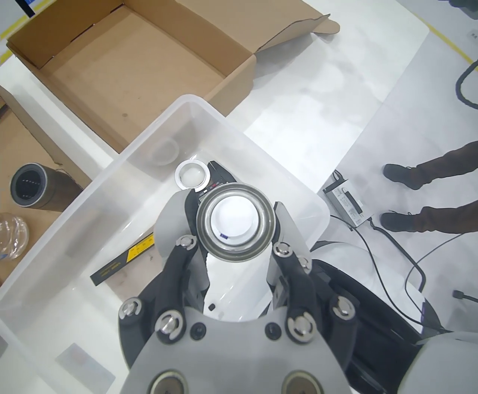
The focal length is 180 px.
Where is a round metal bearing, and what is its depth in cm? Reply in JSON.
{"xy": [257, 243], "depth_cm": 10.8}
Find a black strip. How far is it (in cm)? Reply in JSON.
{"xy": [123, 260], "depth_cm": 23.5}
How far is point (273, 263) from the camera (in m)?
0.091
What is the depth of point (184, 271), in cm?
8.4
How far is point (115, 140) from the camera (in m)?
0.266
